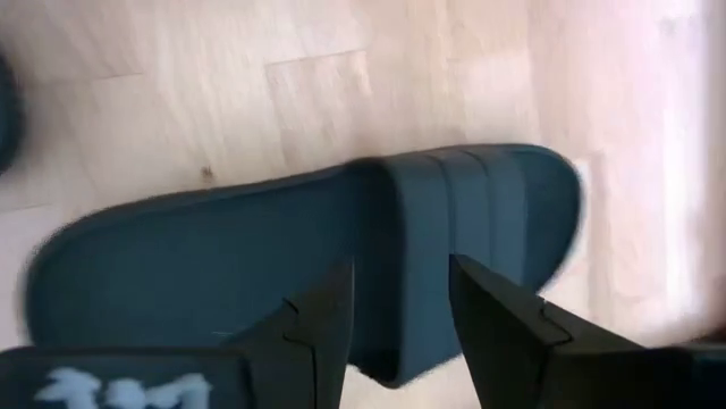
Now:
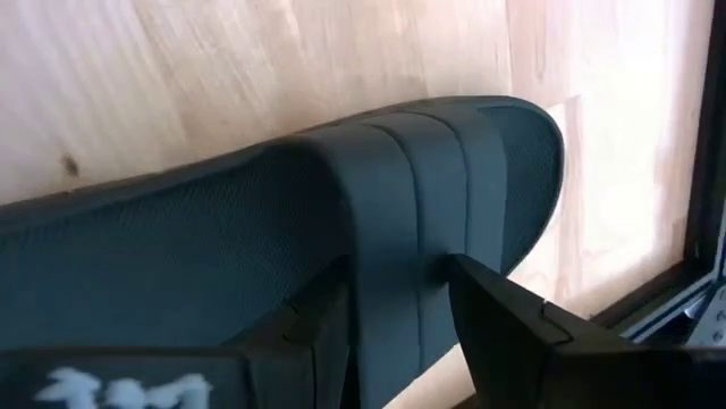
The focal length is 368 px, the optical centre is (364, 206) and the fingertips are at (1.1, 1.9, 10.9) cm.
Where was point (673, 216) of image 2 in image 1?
[712, 273]
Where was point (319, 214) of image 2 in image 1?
[377, 222]
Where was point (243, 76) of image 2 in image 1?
[329, 121]
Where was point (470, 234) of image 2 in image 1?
[495, 253]
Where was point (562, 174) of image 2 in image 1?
[582, 212]
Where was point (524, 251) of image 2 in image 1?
[550, 281]
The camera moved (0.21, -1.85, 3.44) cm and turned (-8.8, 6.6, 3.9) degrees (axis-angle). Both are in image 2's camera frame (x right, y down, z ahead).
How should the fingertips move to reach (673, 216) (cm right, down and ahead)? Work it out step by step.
Match in image 1: (712, 273)
Lens distortion: small
With the camera's turn undone = (712, 273) rotated by (8.8, -6.6, -3.9) degrees = (638, 192)
Shift in x = 638 - 673 = -35 px
Pixels from centre = 638 - 364 = 274 px
Depth = (focal length * move right - pixels from centre * move ahead) / shift = (368 * 0.21 - 274 * 3.44) / (-35) = (77.28 - 942.56) / (-35) = -865.28 / (-35) = 24.7 cm
Right of the camera ≈ 21.0 cm
Down from the camera ≈ 0.7 cm
Offset = (right, down, depth) - fingertips = (21.0, 0.7, 24.7) - (1.1, 1.9, 10.9) = (19.9, -1.2, 13.8) cm
Between the fingers? no
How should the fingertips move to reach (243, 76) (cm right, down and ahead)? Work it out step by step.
Match in image 1: (329, 121)
Lens distortion: small
With the camera's turn undone = (329, 121) rotated by (8.8, -6.6, -3.9) degrees = (274, 61)
Shift in x = 274 - 243 = 31 px
Pixels from centre = 274 - 364 = -90 px
Depth = (focal length * move right - pixels from centre * move ahead) / shift = (368 * 0.21 - (-90) * 3.44) / 31 = (77.28 - (-309.6)) / 31 = 386.88 / 31 = 12.5 cm
Right of the camera = (x - centre x) * depth / focal length = (243 - 364) * 12.5 / 368 = -4.1 cm
Down from the camera = (y - centre y) * depth / focal length = (76 - 206) * 12.5 / 368 = -4.4 cm
Offset = (right, down, depth) - fingertips = (-4.1, -4.4, 12.5) - (1.1, 1.9, 10.9) = (-5.2, -6.3, 1.6) cm
Between the fingers? no
